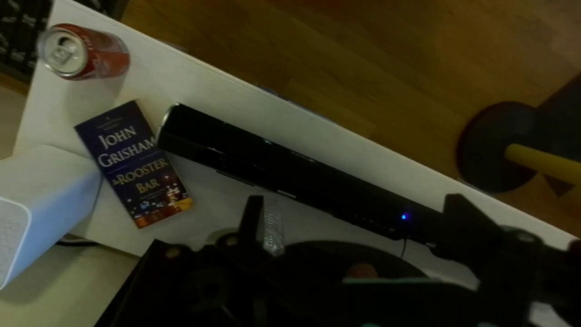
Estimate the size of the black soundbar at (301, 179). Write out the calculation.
Actual size: about 45.6 cm
Opposite edges: (162, 122), (437, 235)
Apparent size = sqrt((437 - 162)^2 + (235 - 122)^2) = 297 px
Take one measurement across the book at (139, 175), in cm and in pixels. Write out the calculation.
Actual size: about 19.1 cm
Opposite edges: (104, 113), (164, 218)
Apparent size = sqrt((164 - 104)^2 + (218 - 113)^2) = 121 px
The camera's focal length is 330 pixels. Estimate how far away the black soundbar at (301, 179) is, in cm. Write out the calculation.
Depth = focal length * actual size / apparent size = 330 * 45.6 / 297 = 50.7 cm
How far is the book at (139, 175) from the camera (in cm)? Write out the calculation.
Depth = focal length * actual size / apparent size = 330 * 19.1 / 121 = 52.1 cm
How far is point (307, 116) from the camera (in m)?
0.544
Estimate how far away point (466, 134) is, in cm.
118.2
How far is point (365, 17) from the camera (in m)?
1.053
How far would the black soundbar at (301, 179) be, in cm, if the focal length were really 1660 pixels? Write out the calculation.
Depth = focal length * actual size / apparent size = 1660 * 45.6 / 297 = 254.9 cm
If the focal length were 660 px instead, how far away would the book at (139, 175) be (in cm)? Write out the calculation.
Depth = focal length * actual size / apparent size = 660 * 19.1 / 121 = 104.2 cm
